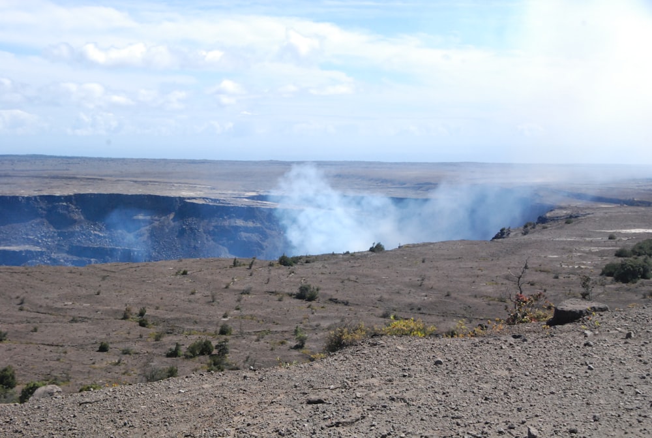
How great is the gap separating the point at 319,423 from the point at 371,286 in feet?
90.9

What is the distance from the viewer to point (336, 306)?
1197 inches

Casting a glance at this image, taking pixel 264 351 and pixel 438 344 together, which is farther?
pixel 264 351

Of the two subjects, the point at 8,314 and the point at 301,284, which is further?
the point at 301,284

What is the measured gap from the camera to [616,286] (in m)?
28.3

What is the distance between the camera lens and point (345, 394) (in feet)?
27.5

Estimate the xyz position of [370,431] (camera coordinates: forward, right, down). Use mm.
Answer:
(7035, 515, 2442)

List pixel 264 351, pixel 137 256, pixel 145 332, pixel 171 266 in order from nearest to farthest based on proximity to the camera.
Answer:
pixel 264 351 → pixel 145 332 → pixel 171 266 → pixel 137 256

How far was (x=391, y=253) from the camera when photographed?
4894 cm

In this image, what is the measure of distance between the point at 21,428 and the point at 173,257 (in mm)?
70461

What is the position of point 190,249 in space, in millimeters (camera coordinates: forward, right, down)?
(78562, -17497, 3860)

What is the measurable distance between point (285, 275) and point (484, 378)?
103 feet

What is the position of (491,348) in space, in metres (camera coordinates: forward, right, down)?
(10.08, 2.74, 2.14)

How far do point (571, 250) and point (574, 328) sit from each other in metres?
33.8

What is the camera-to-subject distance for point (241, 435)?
7246 mm

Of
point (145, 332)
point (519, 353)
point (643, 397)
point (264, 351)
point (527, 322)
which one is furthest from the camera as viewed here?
point (145, 332)

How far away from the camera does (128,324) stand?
26094 millimetres

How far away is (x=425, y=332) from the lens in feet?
40.9

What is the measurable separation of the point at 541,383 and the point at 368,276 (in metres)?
30.2

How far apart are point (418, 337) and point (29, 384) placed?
9.68 m

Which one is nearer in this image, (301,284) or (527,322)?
(527,322)

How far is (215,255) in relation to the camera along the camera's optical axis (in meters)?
77.7

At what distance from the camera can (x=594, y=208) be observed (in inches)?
2852
